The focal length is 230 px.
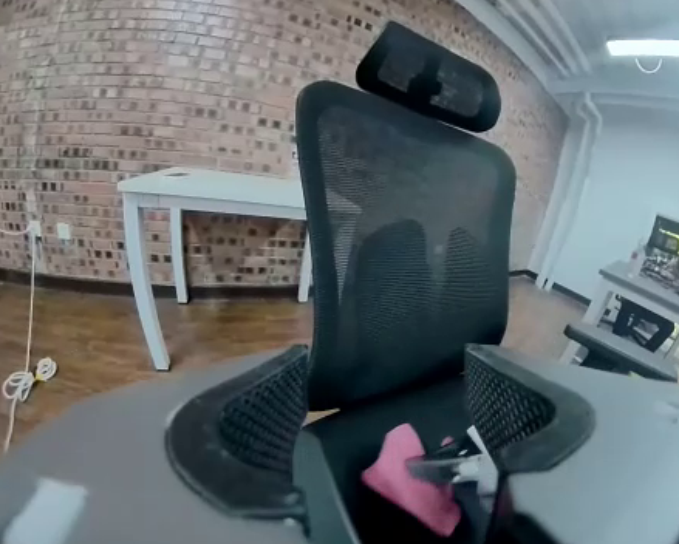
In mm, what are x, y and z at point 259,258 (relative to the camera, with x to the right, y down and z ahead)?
(-491, -74, 1426)

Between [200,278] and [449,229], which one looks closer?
[449,229]

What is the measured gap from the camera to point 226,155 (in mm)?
1090

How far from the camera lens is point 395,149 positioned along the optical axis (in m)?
0.353

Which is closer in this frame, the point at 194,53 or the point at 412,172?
the point at 412,172

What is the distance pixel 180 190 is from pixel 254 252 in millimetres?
785

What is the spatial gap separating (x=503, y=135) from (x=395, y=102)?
6.561 feet

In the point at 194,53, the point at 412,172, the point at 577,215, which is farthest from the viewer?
the point at 577,215

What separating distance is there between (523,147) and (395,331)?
2.562m

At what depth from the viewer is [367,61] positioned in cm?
31.0

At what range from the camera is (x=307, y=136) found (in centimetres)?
30.7

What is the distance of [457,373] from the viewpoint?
0.483 meters

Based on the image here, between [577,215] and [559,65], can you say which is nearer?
[559,65]

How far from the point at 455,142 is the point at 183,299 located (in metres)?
1.556

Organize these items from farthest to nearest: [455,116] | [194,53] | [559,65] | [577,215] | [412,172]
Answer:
1. [577,215]
2. [559,65]
3. [194,53]
4. [455,116]
5. [412,172]

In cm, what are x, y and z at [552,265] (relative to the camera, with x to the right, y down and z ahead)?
(260.1, -0.6, 217.7)

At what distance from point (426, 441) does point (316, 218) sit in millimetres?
408

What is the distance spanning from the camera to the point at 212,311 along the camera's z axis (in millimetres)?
1345

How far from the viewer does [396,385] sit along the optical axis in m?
0.423

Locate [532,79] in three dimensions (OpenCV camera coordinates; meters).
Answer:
(1.885, -1.918, 1.365)

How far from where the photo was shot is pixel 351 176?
333 mm

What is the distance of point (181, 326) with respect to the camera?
1.177 meters

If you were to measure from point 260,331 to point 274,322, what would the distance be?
0.353ft
